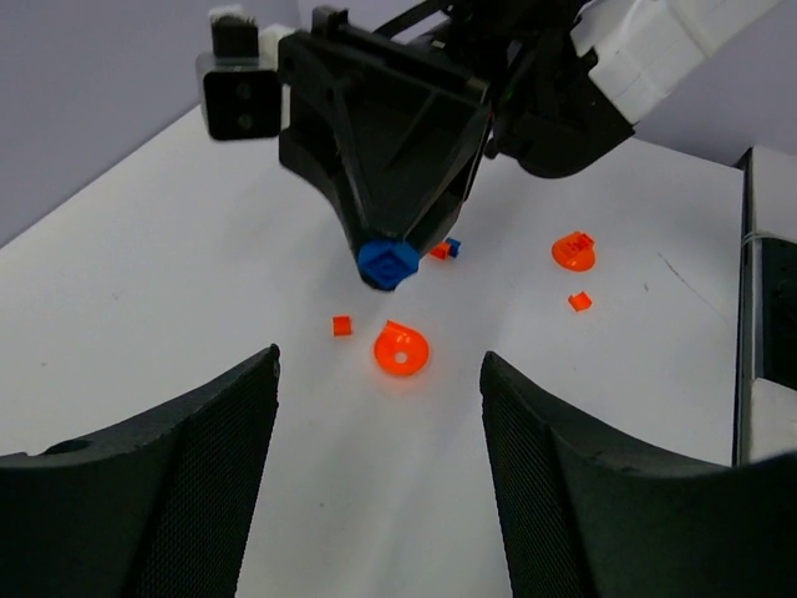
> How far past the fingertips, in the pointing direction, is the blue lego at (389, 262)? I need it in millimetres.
38mm.
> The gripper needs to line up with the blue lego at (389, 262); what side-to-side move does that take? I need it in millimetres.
Right: 3mm.
